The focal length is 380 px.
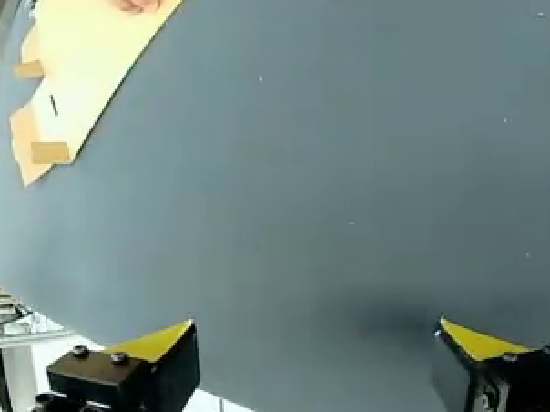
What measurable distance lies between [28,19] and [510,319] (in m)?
0.851

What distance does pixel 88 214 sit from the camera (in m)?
0.340

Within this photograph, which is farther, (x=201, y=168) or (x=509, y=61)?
(x=201, y=168)

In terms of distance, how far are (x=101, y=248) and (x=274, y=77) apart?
21.7cm

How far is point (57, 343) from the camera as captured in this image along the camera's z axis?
6.317 ft

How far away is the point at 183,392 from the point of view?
104 millimetres

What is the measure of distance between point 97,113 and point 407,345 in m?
0.339

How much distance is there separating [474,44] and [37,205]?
482 mm

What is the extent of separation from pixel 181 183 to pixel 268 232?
3.28 inches

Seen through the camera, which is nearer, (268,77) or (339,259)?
(339,259)

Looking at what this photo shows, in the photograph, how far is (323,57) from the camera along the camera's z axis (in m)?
0.215

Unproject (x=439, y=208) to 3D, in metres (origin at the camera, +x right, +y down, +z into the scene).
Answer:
(0.080, 0.002, 0.174)

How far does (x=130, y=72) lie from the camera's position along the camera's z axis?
0.323m

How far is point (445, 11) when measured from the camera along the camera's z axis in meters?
0.176

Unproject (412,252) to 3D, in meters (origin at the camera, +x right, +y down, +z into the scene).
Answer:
(0.067, 0.023, 0.180)

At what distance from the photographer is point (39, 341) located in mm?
1272

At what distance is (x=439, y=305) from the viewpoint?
170 mm

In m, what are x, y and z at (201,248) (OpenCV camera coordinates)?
(-0.050, 0.029, 0.255)

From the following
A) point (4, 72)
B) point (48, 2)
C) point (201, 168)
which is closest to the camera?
point (201, 168)

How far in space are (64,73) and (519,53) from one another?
476 mm

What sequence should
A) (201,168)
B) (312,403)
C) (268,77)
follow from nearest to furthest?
(312,403) < (268,77) < (201,168)

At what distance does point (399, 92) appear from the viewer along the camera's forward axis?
7.43 inches
